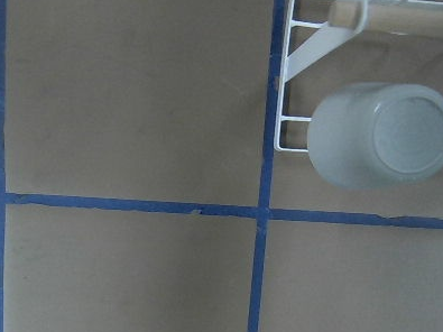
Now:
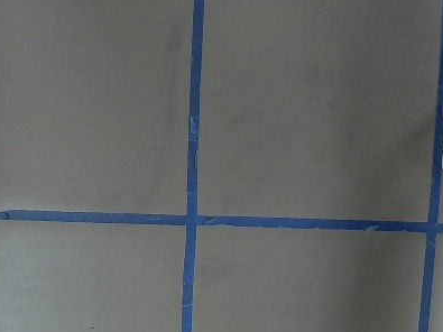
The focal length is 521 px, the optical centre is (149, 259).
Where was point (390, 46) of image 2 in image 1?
[216, 9]
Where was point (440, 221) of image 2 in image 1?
[271, 206]
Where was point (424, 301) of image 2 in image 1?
[254, 291]
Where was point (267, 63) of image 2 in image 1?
[79, 26]
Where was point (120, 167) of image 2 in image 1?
out of view
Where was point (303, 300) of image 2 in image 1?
[122, 286]
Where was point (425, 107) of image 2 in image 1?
[255, 78]
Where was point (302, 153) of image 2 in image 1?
[118, 127]
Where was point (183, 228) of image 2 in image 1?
out of view
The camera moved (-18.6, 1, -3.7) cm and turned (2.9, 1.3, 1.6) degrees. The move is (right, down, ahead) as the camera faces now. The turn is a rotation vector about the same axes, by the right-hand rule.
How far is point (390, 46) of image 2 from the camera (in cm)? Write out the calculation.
Match in image 1: (216, 9)
Lens distortion: small
Without the rotation = (216, 9) rotated by (-2.9, -1.3, -1.6) degrees = (196, 40)
Parallax in x = 196 - 390 = -194 px
Pixels from centre = 196 - 149 = 47 px
Depth = (focal length * move right - pixels from centre * move ahead) / parallax = (521 * (-18.6) - 47 * (-3.7)) / (-194) = (-9690.6 - (-173.9)) / (-194) = -9516.7 / (-194) = 49.1 cm
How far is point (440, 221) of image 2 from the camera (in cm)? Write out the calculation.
Match in image 1: (271, 206)
Lens distortion: small
Without the rotation = (271, 206) rotated by (-2.9, -1.3, -1.6) degrees = (257, 230)
Parallax in x = 257 - 440 = -183 px
Pixels from centre = 257 - 149 = 108 px
Depth = (focal length * move right - pixels from centre * move ahead) / parallax = (521 * (-18.6) - 108 * (-3.7)) / (-183) = (-9690.6 - (-399.6)) / (-183) = -9291 / (-183) = 50.8 cm
